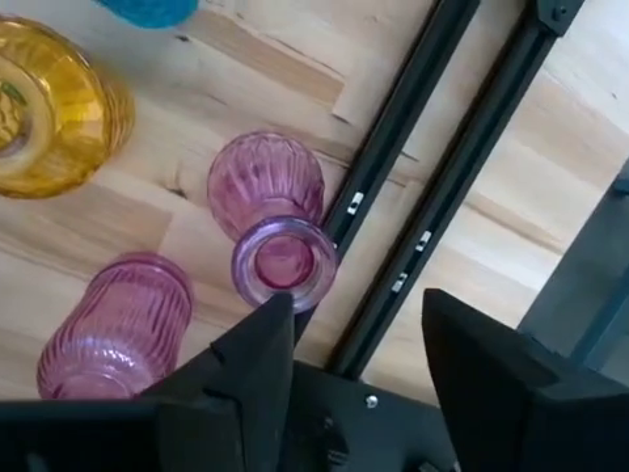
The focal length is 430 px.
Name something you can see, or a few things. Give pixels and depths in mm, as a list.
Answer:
- taller pink vase (281,257): 138 mm
- black metal frame rails (447,197): 284 mm

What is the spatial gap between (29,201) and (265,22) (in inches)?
6.97

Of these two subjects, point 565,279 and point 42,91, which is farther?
point 565,279

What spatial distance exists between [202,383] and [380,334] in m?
0.254

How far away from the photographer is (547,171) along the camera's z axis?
307 mm

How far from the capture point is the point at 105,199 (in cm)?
26.4

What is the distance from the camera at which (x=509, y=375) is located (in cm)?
6.4

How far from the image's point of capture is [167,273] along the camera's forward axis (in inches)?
10.50

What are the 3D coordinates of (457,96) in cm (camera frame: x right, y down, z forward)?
(9.5, -9.2, 27.9)

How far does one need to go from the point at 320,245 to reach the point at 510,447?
3.30 inches

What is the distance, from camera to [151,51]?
0.796ft

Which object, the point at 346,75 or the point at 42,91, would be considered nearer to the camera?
the point at 42,91

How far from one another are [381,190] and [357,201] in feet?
0.094

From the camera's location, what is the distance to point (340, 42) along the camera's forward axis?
0.257 meters

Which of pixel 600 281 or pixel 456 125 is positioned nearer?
pixel 456 125

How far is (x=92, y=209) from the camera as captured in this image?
0.264m

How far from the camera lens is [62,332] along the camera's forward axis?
19.9cm

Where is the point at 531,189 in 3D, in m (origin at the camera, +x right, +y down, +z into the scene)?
(0.159, -0.034, 0.309)
